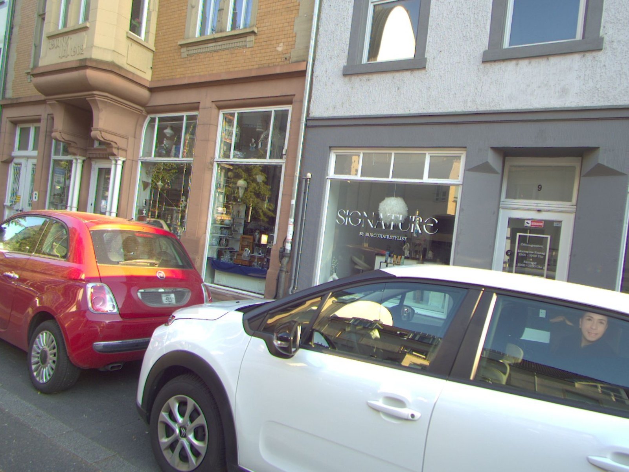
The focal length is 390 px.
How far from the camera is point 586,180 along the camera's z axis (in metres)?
5.06

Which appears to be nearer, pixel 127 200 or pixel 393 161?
pixel 393 161

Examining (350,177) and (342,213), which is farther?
(342,213)

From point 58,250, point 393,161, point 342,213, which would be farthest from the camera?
point 342,213

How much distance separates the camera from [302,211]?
7115 mm

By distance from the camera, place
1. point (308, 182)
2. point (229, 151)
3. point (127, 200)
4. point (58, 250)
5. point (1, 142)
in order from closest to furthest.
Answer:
point (58, 250) < point (308, 182) < point (229, 151) < point (127, 200) < point (1, 142)

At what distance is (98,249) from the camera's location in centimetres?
361

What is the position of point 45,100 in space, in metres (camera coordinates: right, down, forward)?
(-7.80, -3.77, 11.80)

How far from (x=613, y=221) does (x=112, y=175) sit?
32.8 feet

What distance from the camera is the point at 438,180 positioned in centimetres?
602

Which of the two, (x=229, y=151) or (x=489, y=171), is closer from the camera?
(x=489, y=171)

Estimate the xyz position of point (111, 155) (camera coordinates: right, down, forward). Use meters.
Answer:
(-4.82, -1.84, 9.56)

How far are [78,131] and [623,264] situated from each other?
38.5 ft

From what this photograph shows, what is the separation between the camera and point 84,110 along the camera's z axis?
1019cm

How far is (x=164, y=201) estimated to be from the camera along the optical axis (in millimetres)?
15625

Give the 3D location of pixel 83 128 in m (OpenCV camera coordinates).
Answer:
(-5.91, -2.65, 10.36)

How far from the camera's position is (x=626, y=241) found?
4755 millimetres

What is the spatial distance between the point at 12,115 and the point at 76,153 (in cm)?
473

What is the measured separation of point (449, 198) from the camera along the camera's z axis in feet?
33.1

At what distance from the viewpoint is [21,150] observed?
13.4m

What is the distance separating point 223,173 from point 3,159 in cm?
922

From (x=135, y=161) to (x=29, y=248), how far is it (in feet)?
21.0

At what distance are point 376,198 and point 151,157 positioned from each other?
5727mm
